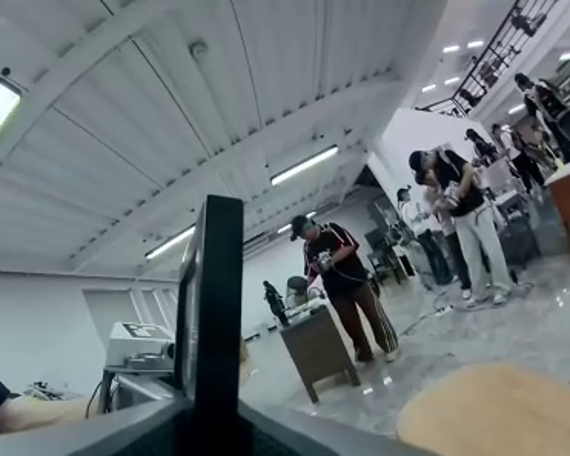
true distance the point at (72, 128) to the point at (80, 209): 1.11 m.
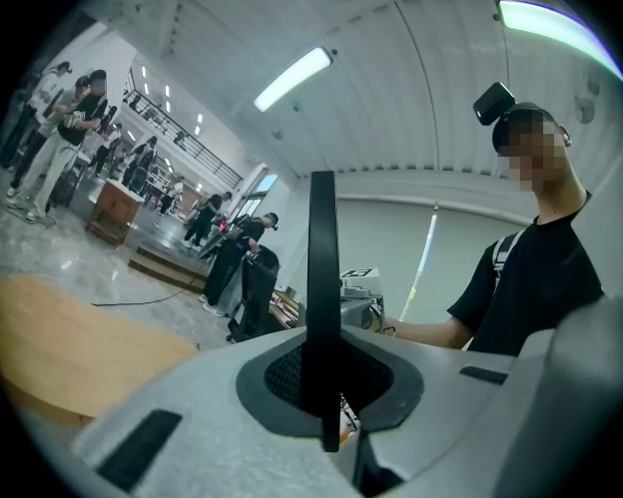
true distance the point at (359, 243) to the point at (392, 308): 1.02 m.
